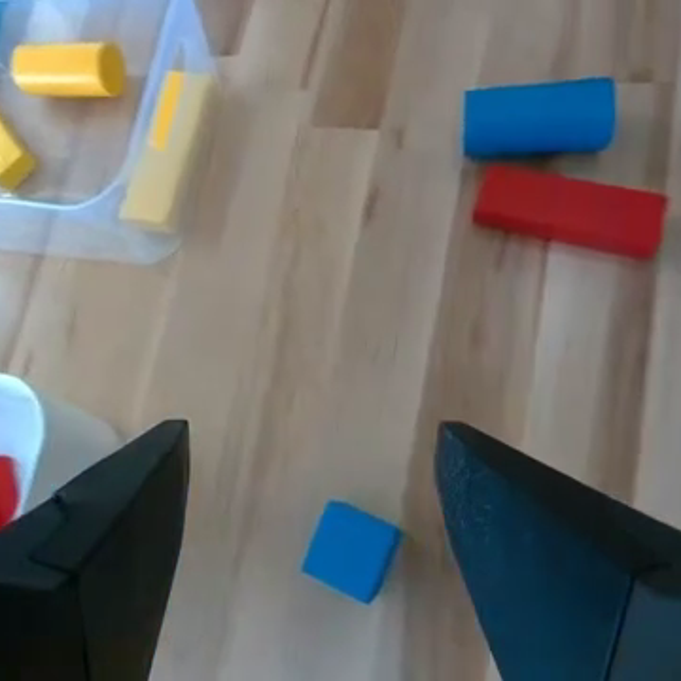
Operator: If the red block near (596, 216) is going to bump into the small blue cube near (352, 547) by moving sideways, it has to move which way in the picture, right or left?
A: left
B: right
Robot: A
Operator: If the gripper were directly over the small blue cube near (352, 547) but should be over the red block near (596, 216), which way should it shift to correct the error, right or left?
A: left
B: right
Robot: B
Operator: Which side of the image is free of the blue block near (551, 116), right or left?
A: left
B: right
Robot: A
